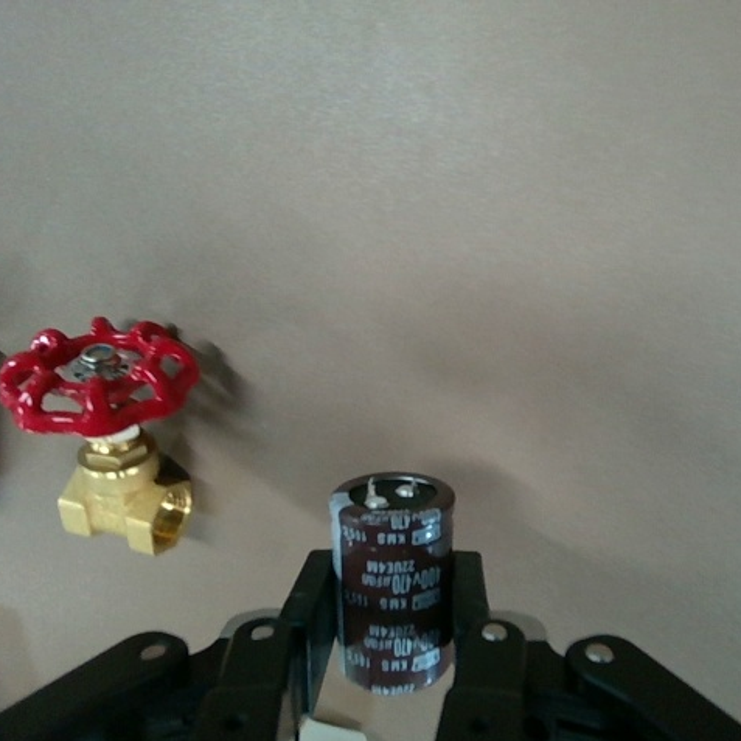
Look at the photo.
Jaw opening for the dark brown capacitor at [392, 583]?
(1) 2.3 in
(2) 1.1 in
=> (2)
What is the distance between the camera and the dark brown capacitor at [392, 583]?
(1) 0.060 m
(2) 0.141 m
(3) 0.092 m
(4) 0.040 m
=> (2)
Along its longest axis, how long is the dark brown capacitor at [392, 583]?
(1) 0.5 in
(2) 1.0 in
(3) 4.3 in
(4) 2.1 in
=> (4)
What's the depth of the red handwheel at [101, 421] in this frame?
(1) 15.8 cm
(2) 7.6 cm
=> (1)
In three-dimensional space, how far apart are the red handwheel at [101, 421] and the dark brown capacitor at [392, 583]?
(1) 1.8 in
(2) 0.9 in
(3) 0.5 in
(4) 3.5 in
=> (4)
